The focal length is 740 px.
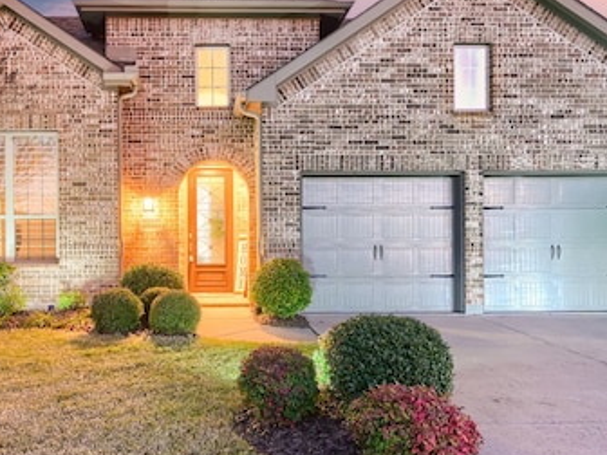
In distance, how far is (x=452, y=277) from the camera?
13538 mm

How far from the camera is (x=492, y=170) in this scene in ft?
43.4

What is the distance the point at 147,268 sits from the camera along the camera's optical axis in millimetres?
12530

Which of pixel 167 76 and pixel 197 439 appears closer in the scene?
pixel 197 439

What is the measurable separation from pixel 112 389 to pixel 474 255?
7.53m

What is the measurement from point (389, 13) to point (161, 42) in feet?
14.7

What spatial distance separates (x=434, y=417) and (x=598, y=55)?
414 inches

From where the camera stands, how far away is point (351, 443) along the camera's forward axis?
5.70 meters

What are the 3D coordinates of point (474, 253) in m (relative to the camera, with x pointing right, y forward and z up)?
(3.01, 13.25, -0.45)

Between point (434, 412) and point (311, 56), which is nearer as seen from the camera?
point (434, 412)

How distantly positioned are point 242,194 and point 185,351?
20.6ft

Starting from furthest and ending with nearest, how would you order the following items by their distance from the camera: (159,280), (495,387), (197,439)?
(159,280) > (495,387) > (197,439)

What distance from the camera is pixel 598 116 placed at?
1335 cm

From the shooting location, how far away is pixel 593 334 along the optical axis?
11.5 metres

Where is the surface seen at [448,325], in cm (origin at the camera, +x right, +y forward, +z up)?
(233, 1216, -157)

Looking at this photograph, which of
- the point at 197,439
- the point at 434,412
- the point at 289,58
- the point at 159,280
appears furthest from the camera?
the point at 289,58

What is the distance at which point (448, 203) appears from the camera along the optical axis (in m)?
13.4

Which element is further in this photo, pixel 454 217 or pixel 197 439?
pixel 454 217

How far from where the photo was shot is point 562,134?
13289 mm

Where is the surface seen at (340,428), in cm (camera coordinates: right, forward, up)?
(29, 605, -159)

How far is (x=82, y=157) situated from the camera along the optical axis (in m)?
13.0

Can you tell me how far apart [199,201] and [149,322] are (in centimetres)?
522

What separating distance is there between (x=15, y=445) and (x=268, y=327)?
622 centimetres
